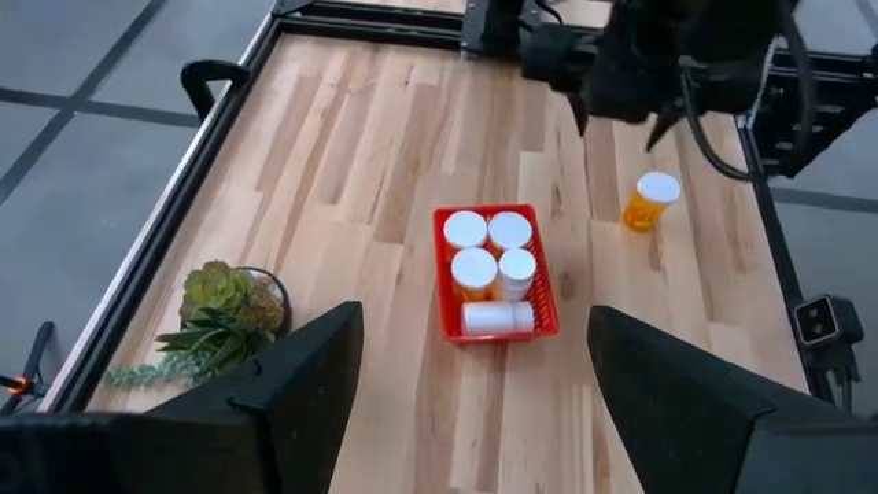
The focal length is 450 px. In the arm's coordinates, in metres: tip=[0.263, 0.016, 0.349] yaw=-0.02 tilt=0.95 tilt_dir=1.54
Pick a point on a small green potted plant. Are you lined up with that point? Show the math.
Small green potted plant: pixel (236, 310)
Going straight down, the gripper lands at: (448, 493)
Gap right in the image ≈ -0.189 m
Gap up in the image ≈ 0.133 m
Image right, in the arm's axes = (cos(yaw), sin(yaw)) = (cos(-0.02), sin(-0.02)) = (1.000, -0.020)
Image up, in the arm's axes = (-sin(yaw), cos(yaw)) = (0.020, 1.000)
Move = gap right × image right + gap up × image up = -0.189 × (1.000, -0.020) + 0.133 × (0.020, 1.000) = (-0.186, 0.137) m
New position = tip + move = (0.263, 0.016) + (-0.186, 0.137) = (0.077, 0.153) m
Distance to move = √((-0.186)² + 0.137²) = 0.231 m
Lined up (within 0.02 m)? 0.231 ≥ 0.02, so no
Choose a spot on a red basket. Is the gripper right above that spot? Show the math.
Red basket: pixel (541, 299)
Going straight down, the gripper lands at: (448, 493)
Gap right in the image ≈ 0.096 m
Gap up in the image ≈ 0.172 m
Image right, in the arm's axes = (cos(yaw), sin(yaw)) = (cos(-0.02), sin(-0.02)) = (1.000, -0.020)
Image up, in the arm's axes = (-sin(yaw), cos(yaw)) = (0.020, 1.000)
Move = gap right × image right + gap up × image up = 0.096 × (1.000, -0.020) + 0.172 × (0.020, 1.000) = (0.099, 0.170) m
New position = tip + move = (0.263, 0.016) + (0.099, 0.170) = (0.362, 0.186) m
Distance to move = √(0.099² + 0.170²) = 0.197 m
Lined up (within 0.02 m)? 0.197 ≥ 0.02, so no
